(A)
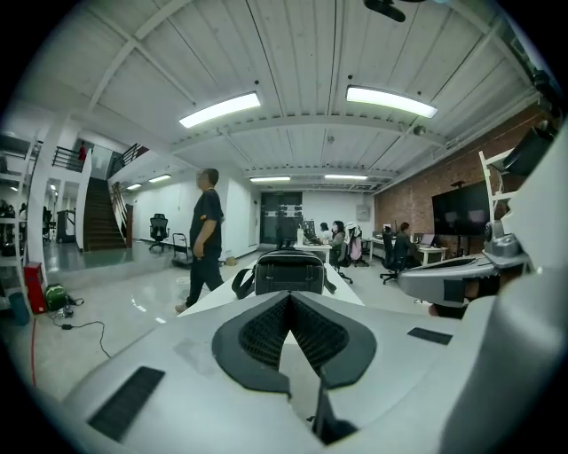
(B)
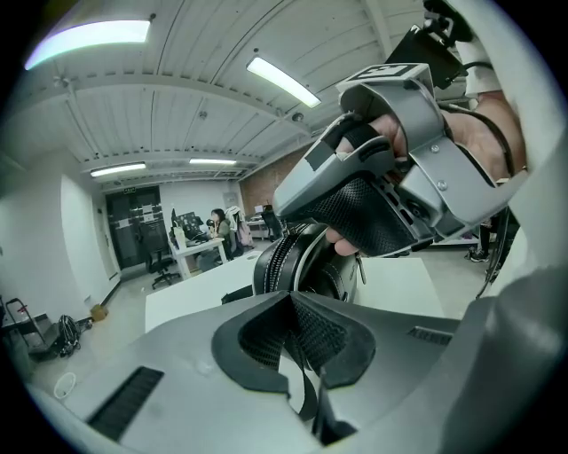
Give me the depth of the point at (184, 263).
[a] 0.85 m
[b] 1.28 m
b

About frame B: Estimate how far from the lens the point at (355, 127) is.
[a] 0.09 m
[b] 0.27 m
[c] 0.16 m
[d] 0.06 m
a

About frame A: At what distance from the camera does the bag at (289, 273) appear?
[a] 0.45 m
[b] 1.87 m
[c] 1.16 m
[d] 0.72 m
a

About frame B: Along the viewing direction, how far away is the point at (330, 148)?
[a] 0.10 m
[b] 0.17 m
a

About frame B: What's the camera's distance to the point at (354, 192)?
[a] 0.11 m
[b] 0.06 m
a

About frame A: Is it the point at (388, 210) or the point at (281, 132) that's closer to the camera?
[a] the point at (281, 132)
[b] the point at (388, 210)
a

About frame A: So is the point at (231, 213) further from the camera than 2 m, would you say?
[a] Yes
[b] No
a

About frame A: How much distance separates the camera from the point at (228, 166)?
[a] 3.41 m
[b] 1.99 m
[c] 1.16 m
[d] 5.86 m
a

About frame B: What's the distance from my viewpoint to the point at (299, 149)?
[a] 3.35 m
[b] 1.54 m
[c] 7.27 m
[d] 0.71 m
a

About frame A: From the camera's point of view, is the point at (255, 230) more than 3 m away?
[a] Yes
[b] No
a

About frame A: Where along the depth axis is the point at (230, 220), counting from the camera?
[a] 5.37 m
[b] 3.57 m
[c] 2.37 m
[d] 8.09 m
b

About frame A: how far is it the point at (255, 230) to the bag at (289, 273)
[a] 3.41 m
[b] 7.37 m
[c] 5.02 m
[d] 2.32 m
c

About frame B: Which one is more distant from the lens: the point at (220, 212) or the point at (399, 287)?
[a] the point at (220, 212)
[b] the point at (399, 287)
a

